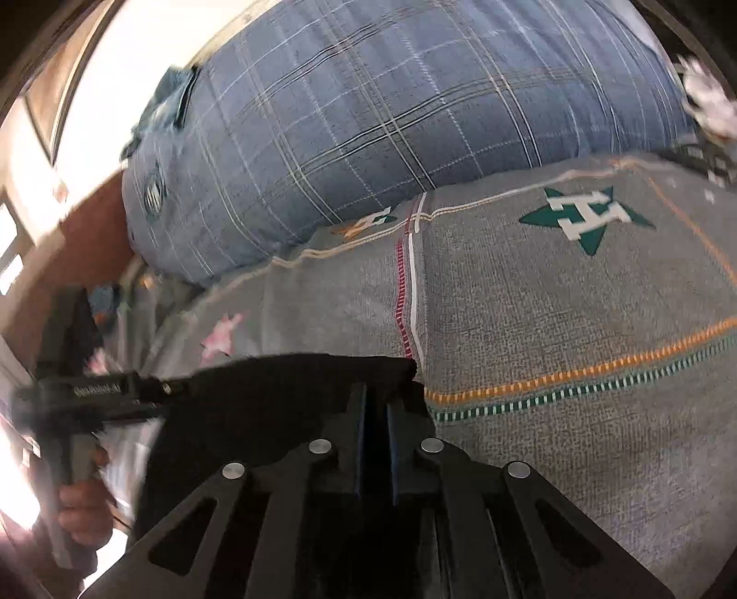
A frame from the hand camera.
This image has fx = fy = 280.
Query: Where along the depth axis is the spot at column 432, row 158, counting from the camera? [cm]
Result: roughly 32.0 centimeters
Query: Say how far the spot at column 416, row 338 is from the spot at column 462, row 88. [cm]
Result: roughly 31.4 centimeters
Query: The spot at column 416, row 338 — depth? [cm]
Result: roughly 16.8 centimeters
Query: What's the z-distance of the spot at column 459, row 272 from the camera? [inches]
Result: roughly 7.3 inches
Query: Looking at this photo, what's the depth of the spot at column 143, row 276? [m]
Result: roughly 0.559 meters
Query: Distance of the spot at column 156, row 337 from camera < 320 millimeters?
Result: no
